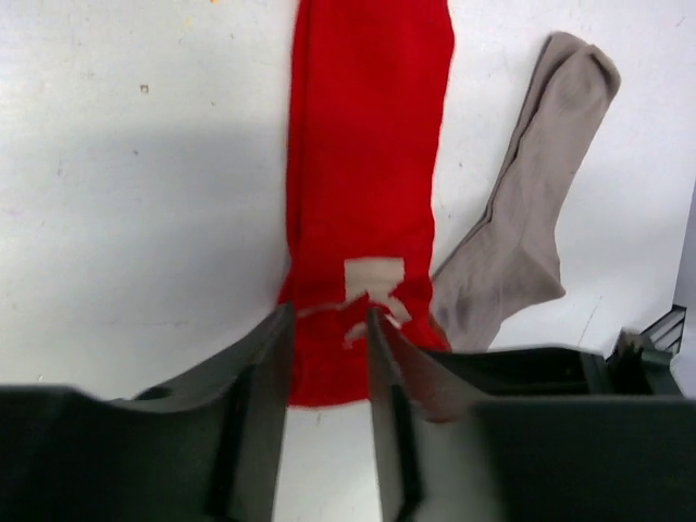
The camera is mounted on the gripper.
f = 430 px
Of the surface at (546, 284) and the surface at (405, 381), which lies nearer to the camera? surface at (405, 381)
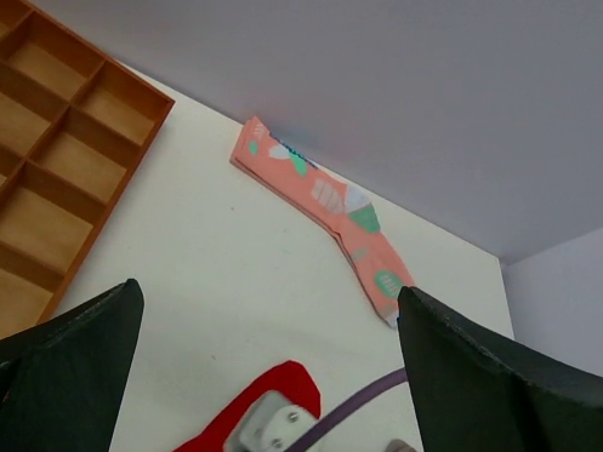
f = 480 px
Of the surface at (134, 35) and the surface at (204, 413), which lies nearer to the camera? surface at (204, 413)
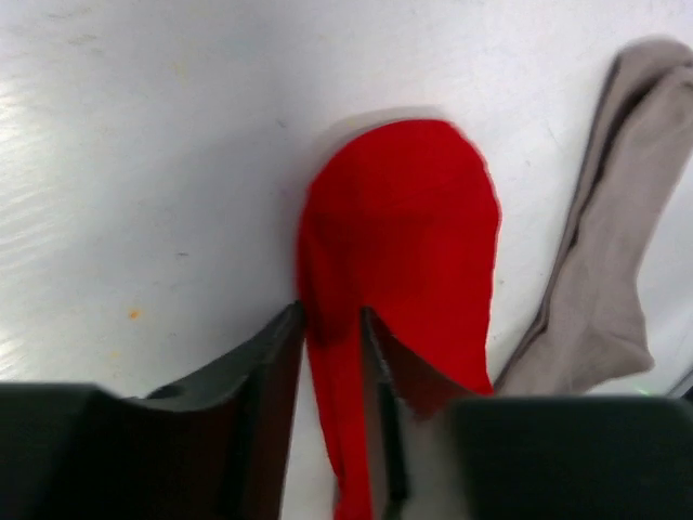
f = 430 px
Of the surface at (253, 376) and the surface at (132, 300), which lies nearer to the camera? surface at (253, 376)
